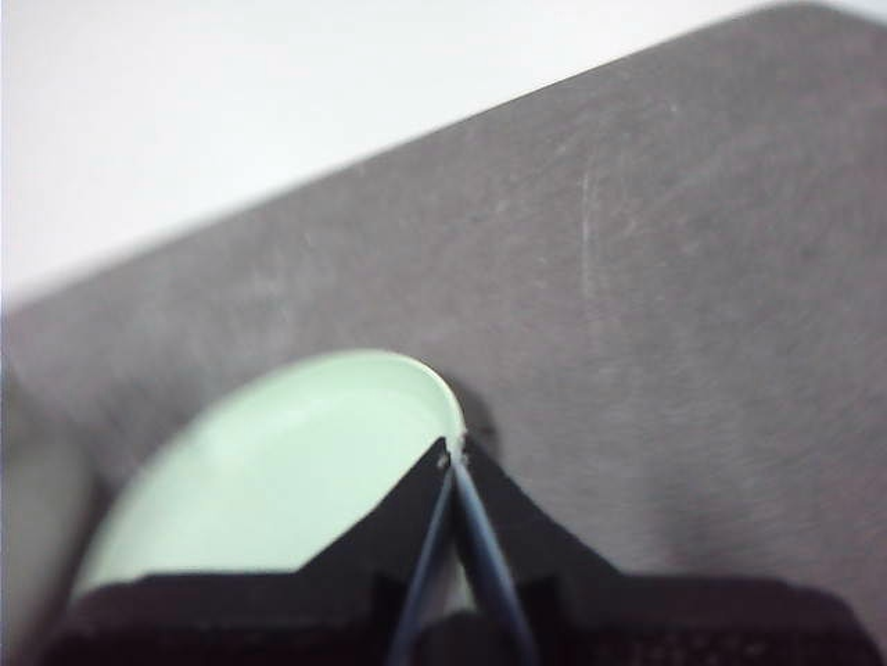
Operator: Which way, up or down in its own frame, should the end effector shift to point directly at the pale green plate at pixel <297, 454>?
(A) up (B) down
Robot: B
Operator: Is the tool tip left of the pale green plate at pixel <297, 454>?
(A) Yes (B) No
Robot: B
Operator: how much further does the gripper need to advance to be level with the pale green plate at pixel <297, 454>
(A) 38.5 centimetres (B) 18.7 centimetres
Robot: B
